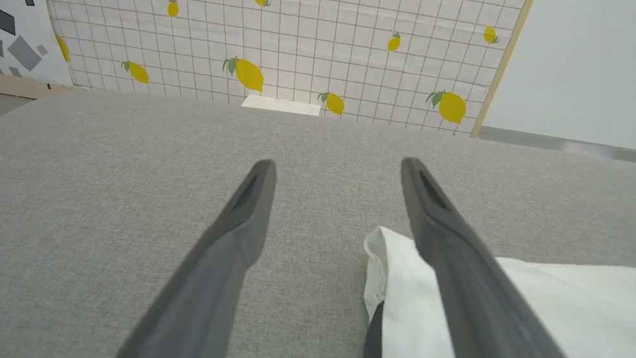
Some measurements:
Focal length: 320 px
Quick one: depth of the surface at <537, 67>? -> Maybe 34.9 inches.
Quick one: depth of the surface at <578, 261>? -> Maybe 9.8 inches.
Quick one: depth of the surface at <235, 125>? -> Maybe 14.3 inches.
